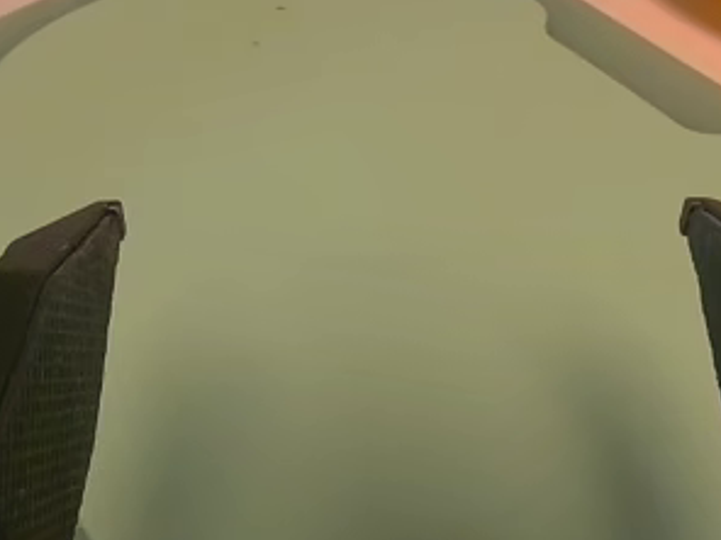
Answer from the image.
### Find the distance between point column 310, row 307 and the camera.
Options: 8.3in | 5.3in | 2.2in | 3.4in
8.3in

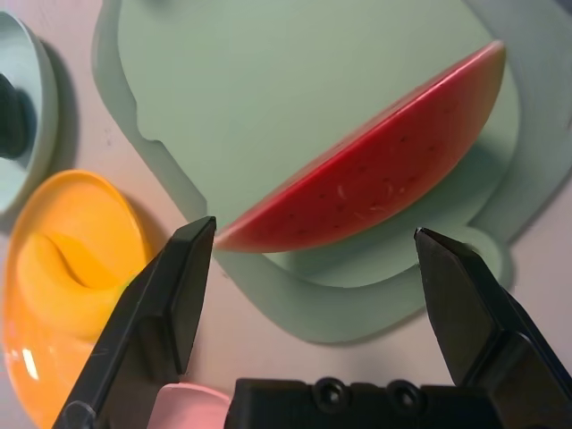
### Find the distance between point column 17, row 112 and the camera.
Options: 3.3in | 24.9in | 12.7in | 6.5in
12.7in

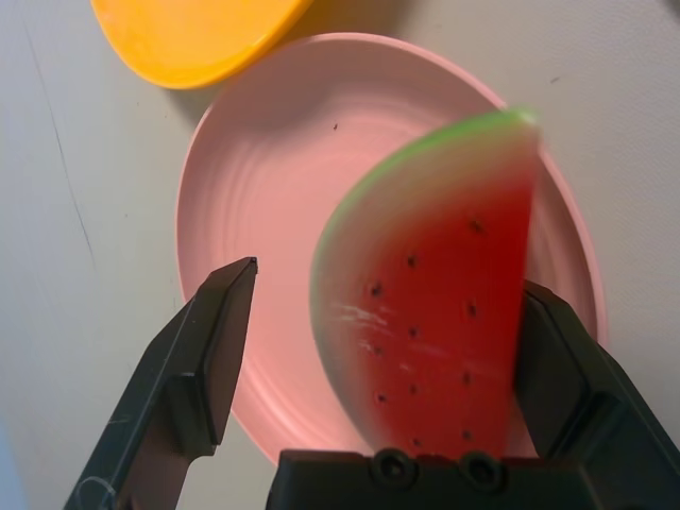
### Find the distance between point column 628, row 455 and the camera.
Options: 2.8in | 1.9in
2.8in

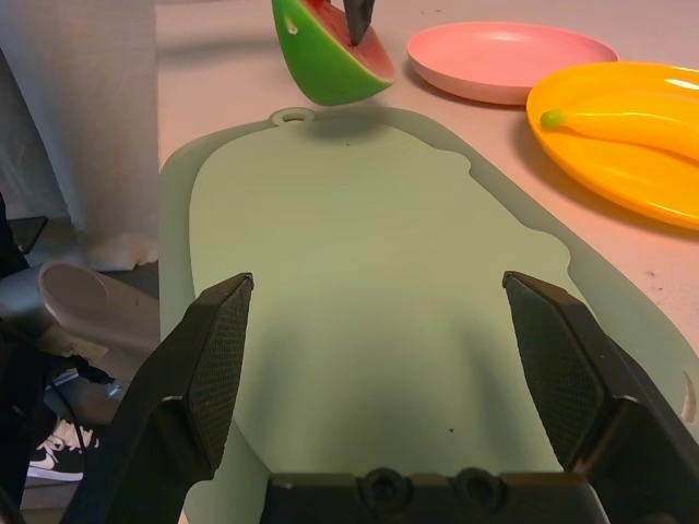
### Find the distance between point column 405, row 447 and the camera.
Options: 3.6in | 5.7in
5.7in

